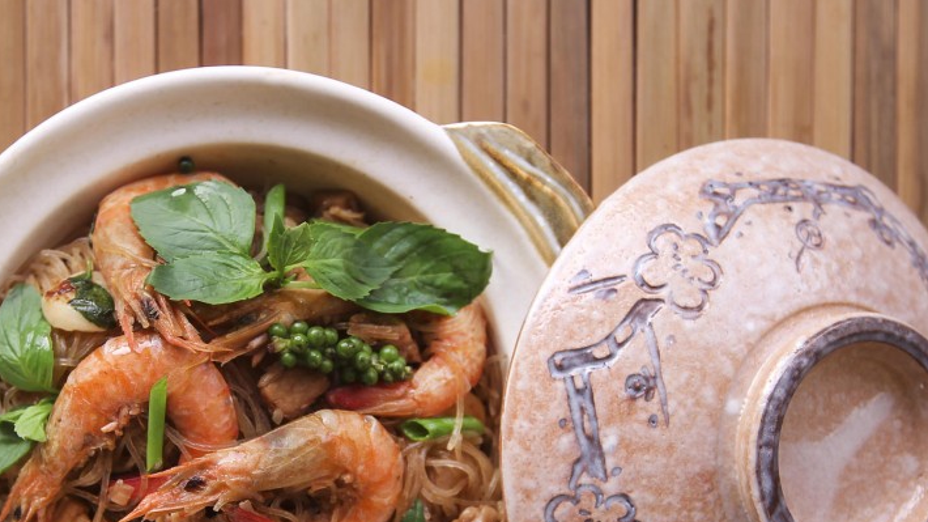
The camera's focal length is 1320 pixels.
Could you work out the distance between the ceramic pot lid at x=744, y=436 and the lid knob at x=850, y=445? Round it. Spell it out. Four centimetres
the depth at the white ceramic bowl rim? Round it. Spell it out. Thirty-six centimetres
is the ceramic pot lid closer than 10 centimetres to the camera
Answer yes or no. No
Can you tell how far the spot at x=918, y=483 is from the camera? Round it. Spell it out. Thirty-one centimetres
